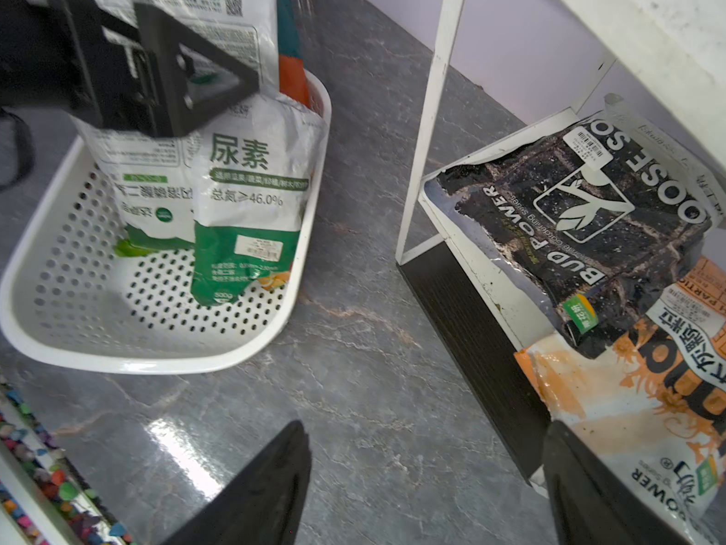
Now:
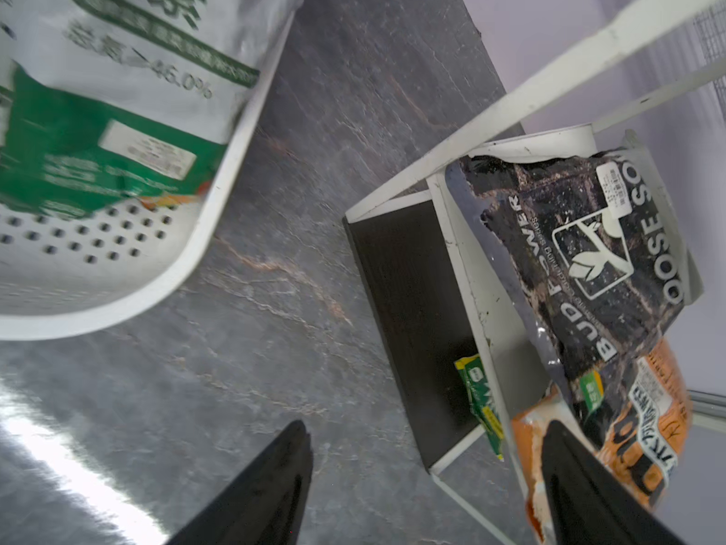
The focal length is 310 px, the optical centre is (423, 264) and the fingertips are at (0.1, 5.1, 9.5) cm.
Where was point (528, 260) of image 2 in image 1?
[501, 226]
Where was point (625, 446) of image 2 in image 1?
[673, 376]
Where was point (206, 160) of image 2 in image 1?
[289, 244]
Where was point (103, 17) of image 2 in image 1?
[224, 181]
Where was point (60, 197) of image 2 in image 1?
[221, 288]
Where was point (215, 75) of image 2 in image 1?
[282, 190]
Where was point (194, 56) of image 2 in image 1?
[269, 184]
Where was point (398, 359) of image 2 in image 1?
[468, 370]
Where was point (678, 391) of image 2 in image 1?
out of view
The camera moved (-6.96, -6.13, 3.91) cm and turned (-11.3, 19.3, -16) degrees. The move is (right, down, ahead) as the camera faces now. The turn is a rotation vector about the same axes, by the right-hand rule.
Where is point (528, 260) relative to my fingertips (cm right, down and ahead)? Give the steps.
In image 1: (501, 226)
Lens distortion: small
With the camera's turn undone = (501, 226) rotated by (11.3, -19.3, 16) degrees = (413, 173)
Parallax in x = 413 - 528 = -115 px
Pixels from centre = 413 - 423 = -10 px
Depth = (focal length × move right - pixels from centre × move ahead) / parallax = (310 × (-6.96) - (-10) × 3.91) / (-115) = (-2157.6 - (-39.1)) / (-115) = -2118.5 / (-115) = 18.4 cm
Right of the camera = (x - centre x) × depth / focal length = (528 - 423) × 18.4 / 310 = 6.2 cm
Down from the camera = (y - centre y) × depth / focal length = (260 - 264) × 18.4 / 310 = -0.2 cm
Offset = (right, down, depth) - fingertips = (6.2, -0.2, 18.4) - (0.1, 5.1, 9.5) = (6.1, -5.3, 8.9) cm
Between the fingers? no
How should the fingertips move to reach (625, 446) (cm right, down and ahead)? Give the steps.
In image 1: (673, 376)
Lens distortion: small
With the camera's turn undone = (673, 376) rotated by (11.3, -19.3, 16) degrees = (503, 337)
Parallax in x = 503 - 625 = -122 px
Pixels from centre = 503 - 423 = 80 px
Depth = (focal length × move right - pixels from centre × move ahead) / parallax = (310 × (-6.96) - 80 × 3.91) / (-122) = (-2157.6 - 312.8) / (-122) = -2470.4 / (-122) = 20.2 cm
Right of the camera ≈ 13.2 cm
Down from the camera ≈ 11.1 cm
Offset = (right, down, depth) - fingertips = (13.2, 11.1, 20.2) - (0.1, 5.1, 9.5) = (13.1, 6.0, 10.7) cm
Between the fingers? no
